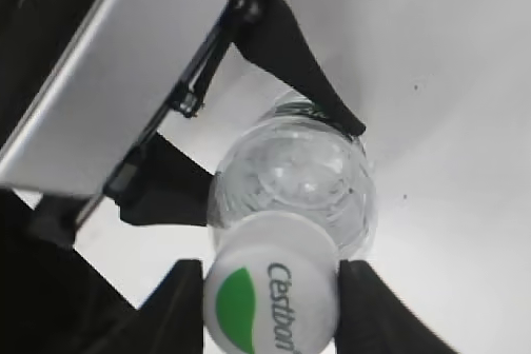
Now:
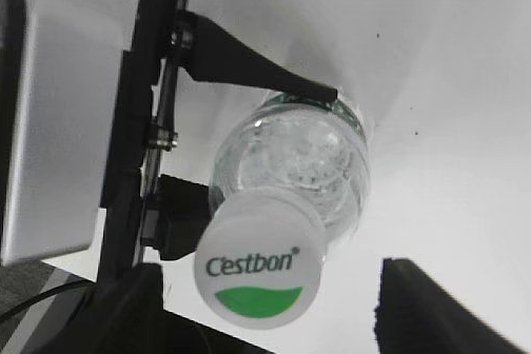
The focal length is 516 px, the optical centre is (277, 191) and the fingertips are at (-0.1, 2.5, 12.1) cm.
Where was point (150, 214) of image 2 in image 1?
[128, 167]
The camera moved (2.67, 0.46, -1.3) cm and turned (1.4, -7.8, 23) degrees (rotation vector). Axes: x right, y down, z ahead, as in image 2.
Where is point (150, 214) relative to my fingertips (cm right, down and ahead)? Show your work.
Match in image 1: (128, 167)
Lens distortion: small
With the camera's turn undone = (128, 167) rotated by (-1.4, 7.8, -23) degrees = (205, 225)
Shift in x = 205 − 150 = 55 px
Pixels from centre = 205 − 277 = -72 px
Depth = (focal length × move right − pixels from centre × move ahead) / shift = (516 × 2.67 − (-72) × (-1.3)) / 55 = (1377.72 − 93.6) / 55 = 1284.12 / 55 = 23.3 cm
Right of the camera = (x − centre x) × depth / focal length = (150 − 277) × 23.3 / 516 = -5.7 cm
Down from the camera = (y − centre y) × depth / focal length = (214 − 191) × 23.3 / 516 = 1.0 cm
From the fingertips = (right, down, depth) − fingertips = (-5.7, 1.0, 23.3) − (-0.1, 2.5, 12.1) = (-5.6, -1.5, 11.2) cm
If I closed now, would that point be between the fingertips? no
